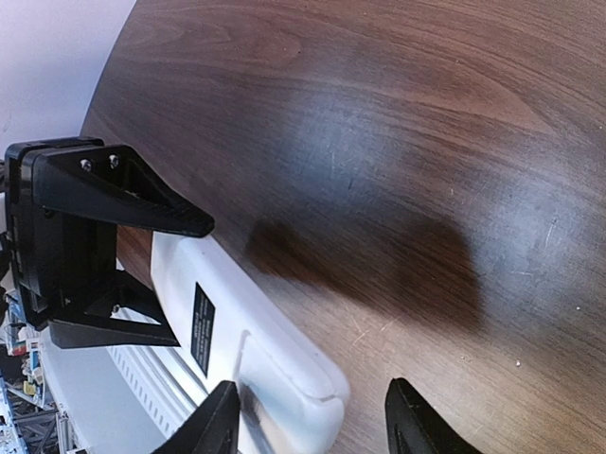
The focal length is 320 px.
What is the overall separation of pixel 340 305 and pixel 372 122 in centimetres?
11.2

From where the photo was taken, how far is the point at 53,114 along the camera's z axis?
0.425 metres

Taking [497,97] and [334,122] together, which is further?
[334,122]

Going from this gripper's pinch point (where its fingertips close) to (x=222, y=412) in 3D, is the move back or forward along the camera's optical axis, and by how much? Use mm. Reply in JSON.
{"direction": "back", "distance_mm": 18}

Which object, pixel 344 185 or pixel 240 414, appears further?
pixel 344 185

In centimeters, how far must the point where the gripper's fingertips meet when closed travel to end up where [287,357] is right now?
2.7

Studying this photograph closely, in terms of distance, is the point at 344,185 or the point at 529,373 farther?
the point at 344,185

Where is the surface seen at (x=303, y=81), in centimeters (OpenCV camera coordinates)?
(-0.3, -10.2, 21.3)

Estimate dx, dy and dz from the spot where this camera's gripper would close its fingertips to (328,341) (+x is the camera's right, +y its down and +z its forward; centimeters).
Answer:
(1.1, 1.8, 9.9)

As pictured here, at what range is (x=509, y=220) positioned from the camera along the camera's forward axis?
14.2cm

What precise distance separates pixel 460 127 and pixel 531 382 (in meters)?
0.145

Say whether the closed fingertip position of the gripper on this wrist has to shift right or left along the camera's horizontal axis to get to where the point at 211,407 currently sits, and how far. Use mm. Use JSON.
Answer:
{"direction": "left", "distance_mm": 27}

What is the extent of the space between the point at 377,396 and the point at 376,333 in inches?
1.61

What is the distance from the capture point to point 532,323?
0.131m

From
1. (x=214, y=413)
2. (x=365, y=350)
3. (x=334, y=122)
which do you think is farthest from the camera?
(x=334, y=122)

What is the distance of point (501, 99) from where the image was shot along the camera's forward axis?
145 mm

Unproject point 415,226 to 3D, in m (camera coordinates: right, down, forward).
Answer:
(0.059, 0.001, 0.169)

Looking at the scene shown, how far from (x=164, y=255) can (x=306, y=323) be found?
102mm

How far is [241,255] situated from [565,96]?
23.4 centimetres

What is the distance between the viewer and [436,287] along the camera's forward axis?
0.524ft

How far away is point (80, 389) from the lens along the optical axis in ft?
1.385

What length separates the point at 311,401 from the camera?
68mm

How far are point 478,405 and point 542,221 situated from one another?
104 millimetres

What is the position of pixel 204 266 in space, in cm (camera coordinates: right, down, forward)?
(-3.7, 1.5, 10.9)

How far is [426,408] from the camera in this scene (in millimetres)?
71

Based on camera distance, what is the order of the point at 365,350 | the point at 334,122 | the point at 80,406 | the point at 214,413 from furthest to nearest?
the point at 80,406 → the point at 334,122 → the point at 365,350 → the point at 214,413

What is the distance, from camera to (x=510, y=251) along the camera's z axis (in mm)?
141
